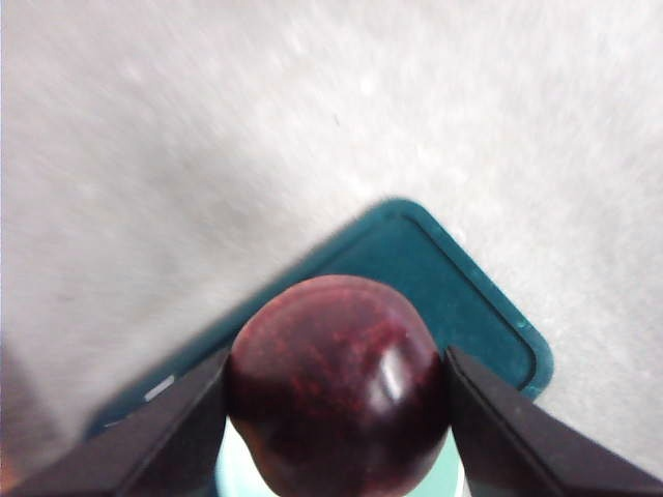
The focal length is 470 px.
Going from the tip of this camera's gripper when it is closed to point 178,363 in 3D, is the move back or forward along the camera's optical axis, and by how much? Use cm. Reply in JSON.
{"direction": "forward", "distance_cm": 16.5}

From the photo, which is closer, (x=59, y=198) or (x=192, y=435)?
(x=192, y=435)

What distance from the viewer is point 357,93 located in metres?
0.37

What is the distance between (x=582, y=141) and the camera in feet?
1.23

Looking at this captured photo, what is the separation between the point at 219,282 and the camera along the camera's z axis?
312 mm

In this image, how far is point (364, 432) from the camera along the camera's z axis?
0.328ft

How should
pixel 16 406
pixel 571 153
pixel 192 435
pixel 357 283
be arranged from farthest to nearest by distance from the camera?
pixel 571 153 → pixel 16 406 → pixel 357 283 → pixel 192 435

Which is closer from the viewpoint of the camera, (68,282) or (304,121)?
(68,282)

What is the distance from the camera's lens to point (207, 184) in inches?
13.13

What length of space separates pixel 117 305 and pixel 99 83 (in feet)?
0.56

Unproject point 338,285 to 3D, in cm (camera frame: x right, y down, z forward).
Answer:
(0.0, 0.9, 12.2)

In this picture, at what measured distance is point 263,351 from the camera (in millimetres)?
111

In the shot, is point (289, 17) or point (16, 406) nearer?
point (16, 406)

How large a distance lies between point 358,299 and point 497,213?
261mm

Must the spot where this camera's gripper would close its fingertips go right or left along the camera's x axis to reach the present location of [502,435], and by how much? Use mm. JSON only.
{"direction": "right", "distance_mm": 30}

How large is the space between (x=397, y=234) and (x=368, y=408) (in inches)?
9.39

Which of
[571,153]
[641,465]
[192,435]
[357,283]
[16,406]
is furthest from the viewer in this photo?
[571,153]

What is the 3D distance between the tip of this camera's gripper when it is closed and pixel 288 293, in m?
0.02

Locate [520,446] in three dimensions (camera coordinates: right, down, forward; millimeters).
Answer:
(32, 34, 82)

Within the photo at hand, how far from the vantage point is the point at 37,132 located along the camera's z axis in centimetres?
33.4

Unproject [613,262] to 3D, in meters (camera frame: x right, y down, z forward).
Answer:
(0.200, 0.010, 0.344)

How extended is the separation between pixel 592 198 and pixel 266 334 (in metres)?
0.33

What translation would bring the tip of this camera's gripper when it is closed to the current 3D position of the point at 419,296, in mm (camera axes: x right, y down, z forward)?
(53, 3, 196)

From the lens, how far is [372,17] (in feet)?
1.29

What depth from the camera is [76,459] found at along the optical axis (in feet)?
0.25

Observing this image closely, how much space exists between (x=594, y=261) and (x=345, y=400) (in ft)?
1.00

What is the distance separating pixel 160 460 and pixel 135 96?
0.33 metres
